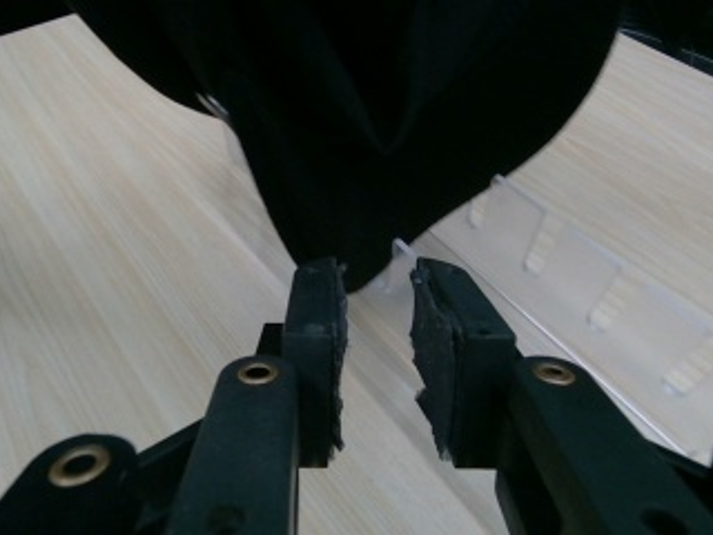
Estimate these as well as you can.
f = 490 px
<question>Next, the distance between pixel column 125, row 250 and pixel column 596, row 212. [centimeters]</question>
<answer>Around 29.2 cm.</answer>
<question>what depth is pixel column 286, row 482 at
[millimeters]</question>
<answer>Around 54 mm.</answer>
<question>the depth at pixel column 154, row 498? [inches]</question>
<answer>Around 2.5 in.</answer>
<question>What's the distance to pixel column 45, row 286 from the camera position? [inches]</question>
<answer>Around 10.0 in.</answer>
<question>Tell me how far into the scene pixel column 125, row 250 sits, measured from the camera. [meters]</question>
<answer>Around 0.272 m.</answer>
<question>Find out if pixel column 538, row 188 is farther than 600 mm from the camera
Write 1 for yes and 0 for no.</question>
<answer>0</answer>
